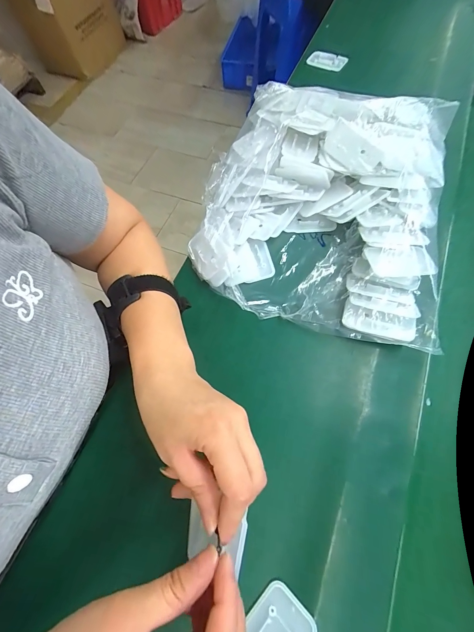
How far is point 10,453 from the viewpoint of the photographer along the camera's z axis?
0.158 meters

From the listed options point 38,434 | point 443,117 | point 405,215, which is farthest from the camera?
point 443,117

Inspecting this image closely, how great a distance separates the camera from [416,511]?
23.9cm

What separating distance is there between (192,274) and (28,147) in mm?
196

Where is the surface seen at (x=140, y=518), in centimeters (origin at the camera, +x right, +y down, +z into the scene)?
(-8.9, 18.6, 25.5)

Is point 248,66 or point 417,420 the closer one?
point 417,420

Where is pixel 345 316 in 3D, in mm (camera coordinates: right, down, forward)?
(112, 1, 288)

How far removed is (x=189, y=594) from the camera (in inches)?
6.32

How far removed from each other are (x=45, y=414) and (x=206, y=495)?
0.115 meters

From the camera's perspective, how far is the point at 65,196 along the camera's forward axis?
0.682 feet

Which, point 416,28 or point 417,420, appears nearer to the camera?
point 417,420

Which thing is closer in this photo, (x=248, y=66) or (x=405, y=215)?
(x=405, y=215)

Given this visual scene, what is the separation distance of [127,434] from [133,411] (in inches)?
0.89

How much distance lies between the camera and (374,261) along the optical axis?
292mm

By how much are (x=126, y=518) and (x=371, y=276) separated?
1.094ft

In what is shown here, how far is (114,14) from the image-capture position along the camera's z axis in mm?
1443

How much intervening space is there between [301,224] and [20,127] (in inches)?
11.20

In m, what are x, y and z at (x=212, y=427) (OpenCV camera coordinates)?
(-0.016, 0.071, 0.177)

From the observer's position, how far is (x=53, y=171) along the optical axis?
197 millimetres

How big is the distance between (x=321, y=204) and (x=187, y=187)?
1.116 m

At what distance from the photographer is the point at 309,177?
341 millimetres

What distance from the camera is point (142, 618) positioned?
0.153 metres

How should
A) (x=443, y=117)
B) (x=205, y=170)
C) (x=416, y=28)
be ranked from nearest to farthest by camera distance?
(x=443, y=117) → (x=416, y=28) → (x=205, y=170)
